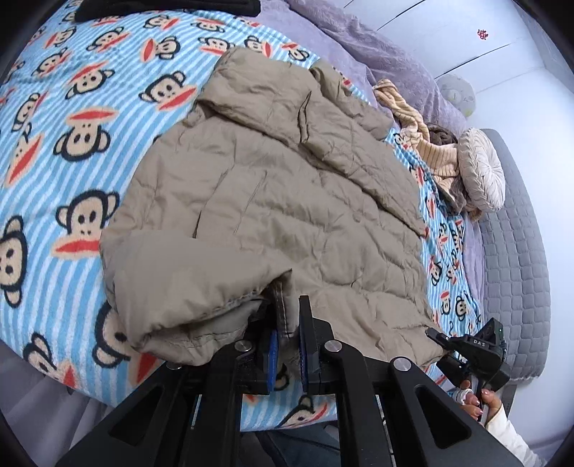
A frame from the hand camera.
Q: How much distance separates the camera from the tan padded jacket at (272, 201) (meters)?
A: 0.224 meters.
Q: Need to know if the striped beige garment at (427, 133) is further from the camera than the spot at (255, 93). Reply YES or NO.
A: YES.
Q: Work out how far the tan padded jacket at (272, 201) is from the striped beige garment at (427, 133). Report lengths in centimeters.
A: 78.8 centimeters.
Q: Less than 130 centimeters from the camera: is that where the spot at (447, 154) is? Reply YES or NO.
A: YES.
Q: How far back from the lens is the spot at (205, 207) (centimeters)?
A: 18.4 centimeters.
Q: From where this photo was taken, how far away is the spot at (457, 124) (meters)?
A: 0.744 meters.
